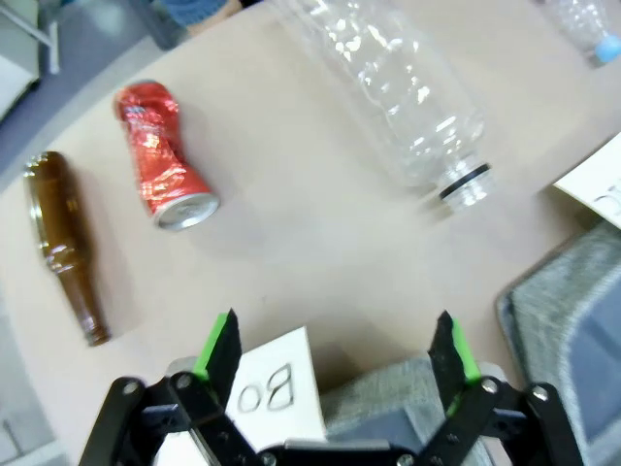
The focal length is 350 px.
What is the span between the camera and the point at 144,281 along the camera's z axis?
0.861 feet

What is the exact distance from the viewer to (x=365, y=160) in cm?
27.0

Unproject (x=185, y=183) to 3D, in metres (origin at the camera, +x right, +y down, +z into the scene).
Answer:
(-0.084, -0.041, 0.241)

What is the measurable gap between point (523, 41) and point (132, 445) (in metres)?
0.421

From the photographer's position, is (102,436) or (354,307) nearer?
(102,436)

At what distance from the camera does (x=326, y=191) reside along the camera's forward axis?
267 millimetres

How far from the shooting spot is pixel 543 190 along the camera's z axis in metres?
0.257

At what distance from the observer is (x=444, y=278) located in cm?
25.5

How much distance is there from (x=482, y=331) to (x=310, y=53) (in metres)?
0.274

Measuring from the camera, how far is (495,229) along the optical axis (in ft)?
0.847

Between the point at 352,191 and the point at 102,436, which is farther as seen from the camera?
the point at 352,191

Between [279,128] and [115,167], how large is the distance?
0.486ft

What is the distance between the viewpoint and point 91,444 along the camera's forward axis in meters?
0.068

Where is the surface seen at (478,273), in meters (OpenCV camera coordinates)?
(0.139, 0.026, 0.254)

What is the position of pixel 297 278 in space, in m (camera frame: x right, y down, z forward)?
(-0.004, 0.028, 0.260)

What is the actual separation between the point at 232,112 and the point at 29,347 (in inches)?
11.63

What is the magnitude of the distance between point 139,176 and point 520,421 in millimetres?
267

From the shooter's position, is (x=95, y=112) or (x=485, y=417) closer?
(x=485, y=417)

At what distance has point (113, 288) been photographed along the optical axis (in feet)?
0.862

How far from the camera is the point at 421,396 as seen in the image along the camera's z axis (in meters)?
0.161

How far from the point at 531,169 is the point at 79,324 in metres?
0.416
